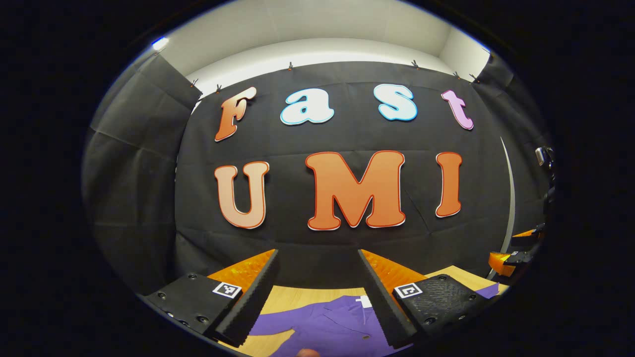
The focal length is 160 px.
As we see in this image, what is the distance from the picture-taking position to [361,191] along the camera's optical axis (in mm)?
439

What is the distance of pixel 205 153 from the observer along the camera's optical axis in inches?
20.84

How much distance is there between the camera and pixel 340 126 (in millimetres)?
467

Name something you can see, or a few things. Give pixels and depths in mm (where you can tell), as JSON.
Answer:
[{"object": "purple garment", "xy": [332, 325]}, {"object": "wooden table", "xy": [297, 296], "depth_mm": 388}]

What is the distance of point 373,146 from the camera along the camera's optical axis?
1.479 feet

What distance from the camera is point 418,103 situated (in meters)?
0.438

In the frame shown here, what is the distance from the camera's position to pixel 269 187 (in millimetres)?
487

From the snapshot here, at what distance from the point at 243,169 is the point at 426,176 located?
61.0 cm

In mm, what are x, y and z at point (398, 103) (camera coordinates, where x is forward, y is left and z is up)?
(441, -283, 317)

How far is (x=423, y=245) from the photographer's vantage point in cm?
41.2

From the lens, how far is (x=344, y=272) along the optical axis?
0.445 m

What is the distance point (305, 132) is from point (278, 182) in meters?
0.197

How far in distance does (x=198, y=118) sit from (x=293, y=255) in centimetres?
81.4

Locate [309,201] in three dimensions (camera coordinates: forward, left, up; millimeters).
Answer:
(470, 24, -64)

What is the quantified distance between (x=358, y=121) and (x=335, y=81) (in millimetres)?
218
